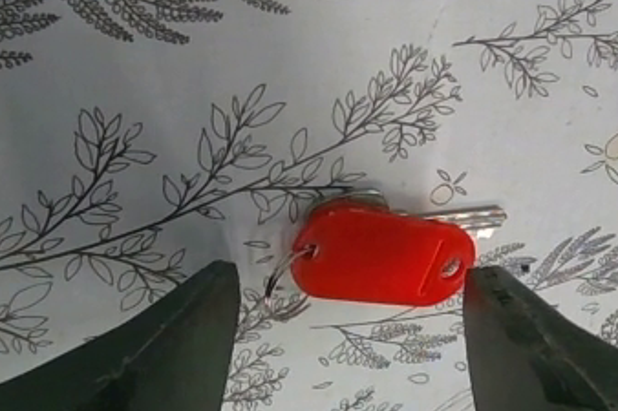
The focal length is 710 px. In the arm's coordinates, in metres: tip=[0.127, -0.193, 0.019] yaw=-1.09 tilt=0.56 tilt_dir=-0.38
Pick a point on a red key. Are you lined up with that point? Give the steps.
Red key: pixel (362, 252)
Going straight down, the gripper lands at: (335, 265)
Gap right in the image: about 0.006 m
Gap up in the image: about 0.001 m
Image right, in the arm's axes = (cos(yaw), sin(yaw)) = (cos(-1.09), sin(-1.09)) = (0.462, -0.887)
Image up, in the arm's axes = (-sin(yaw), cos(yaw)) = (0.887, 0.462)
Move = gap right * image right + gap up * image up = 0.006 * (0.462, -0.887) + 0.001 * (0.887, 0.462) = (0.004, -0.005) m
New position = tip + move = (0.127, -0.193) + (0.004, -0.005) = (0.131, -0.198) m
Length of the move = sqrt(0.004^2 + (-0.005)^2) = 0.006 m
Lined up (within 0.02 m)? 0.006 < 0.02, so yes
